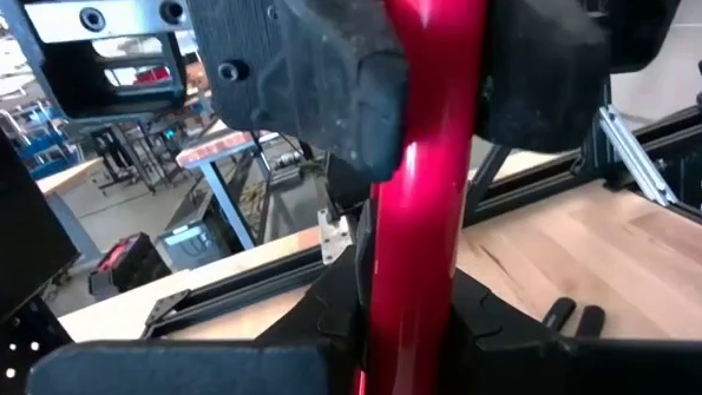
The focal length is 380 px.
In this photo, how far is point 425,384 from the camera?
74 mm

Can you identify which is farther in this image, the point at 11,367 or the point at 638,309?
the point at 638,309

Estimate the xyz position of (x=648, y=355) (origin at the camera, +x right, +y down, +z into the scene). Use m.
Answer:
(0.028, 0.015, 0.035)

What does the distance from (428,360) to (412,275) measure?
0.02 metres

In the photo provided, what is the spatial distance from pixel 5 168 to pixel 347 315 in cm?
25.8

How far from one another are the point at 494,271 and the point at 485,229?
10.0 centimetres

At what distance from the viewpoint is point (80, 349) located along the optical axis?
34 mm

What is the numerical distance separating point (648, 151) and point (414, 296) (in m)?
0.67

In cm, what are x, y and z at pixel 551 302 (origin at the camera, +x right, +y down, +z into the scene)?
(21.6, 11.3, 40.5)

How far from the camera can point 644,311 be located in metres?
0.36

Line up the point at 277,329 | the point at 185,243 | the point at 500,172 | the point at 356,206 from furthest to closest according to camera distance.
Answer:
1. the point at 185,243
2. the point at 500,172
3. the point at 356,206
4. the point at 277,329

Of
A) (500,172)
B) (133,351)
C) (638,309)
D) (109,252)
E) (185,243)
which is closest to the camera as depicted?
(133,351)

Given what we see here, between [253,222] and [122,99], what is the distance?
2378 millimetres

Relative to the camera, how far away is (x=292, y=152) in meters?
3.54

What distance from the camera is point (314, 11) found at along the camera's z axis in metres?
0.05

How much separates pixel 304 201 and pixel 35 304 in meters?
2.48

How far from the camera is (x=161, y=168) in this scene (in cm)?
459.3

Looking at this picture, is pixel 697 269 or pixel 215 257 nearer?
pixel 697 269

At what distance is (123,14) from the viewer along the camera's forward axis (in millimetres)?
98

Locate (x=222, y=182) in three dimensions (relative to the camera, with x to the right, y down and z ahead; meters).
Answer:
(-0.635, -0.076, 1.899)

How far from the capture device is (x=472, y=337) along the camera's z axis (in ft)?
0.20

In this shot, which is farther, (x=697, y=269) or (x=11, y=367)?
(x=697, y=269)

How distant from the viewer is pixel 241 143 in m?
1.81
